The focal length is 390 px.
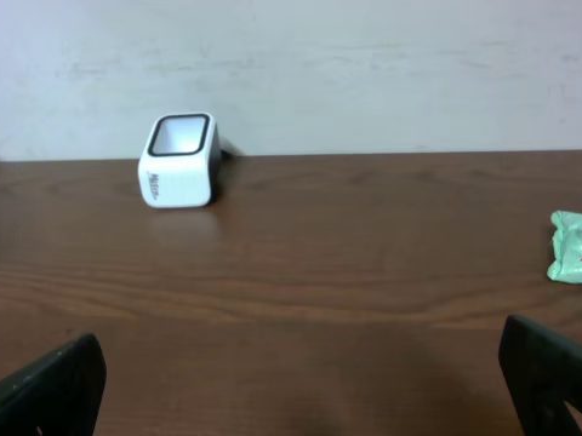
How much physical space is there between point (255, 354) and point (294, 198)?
0.793ft

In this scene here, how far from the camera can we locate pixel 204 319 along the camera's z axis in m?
0.33

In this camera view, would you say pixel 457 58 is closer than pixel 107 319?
No

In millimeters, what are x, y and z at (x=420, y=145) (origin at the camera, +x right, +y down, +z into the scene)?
(193, -108, 585)

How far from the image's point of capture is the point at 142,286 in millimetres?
374

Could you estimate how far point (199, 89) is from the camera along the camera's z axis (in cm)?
57.2

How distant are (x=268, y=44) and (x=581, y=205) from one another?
432 millimetres

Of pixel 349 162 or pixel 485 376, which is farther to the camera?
pixel 349 162

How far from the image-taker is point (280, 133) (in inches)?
23.52

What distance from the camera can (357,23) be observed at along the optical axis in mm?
504

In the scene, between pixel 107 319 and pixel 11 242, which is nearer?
pixel 107 319

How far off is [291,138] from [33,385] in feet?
1.82

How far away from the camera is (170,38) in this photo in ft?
1.77

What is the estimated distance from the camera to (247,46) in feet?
1.75

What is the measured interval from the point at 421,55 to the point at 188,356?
46.2 centimetres

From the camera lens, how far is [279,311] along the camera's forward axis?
33.5 cm

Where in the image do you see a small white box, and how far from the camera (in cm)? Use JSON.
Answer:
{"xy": [180, 160], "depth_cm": 46.2}

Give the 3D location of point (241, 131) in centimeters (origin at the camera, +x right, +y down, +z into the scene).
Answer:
(-7.5, -13.2, 60.1)
